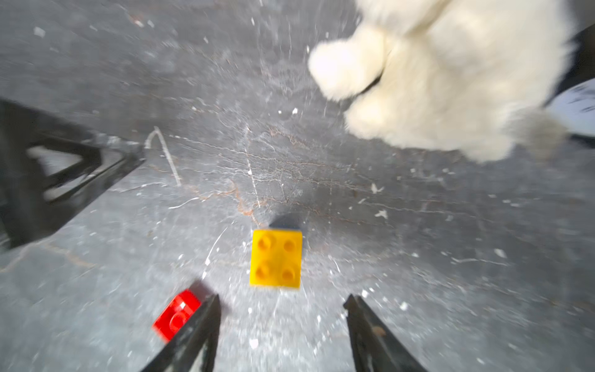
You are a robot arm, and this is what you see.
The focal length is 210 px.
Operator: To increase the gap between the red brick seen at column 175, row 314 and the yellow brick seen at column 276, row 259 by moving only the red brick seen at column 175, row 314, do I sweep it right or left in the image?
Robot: Left
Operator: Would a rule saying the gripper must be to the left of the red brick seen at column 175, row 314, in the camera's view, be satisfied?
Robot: No
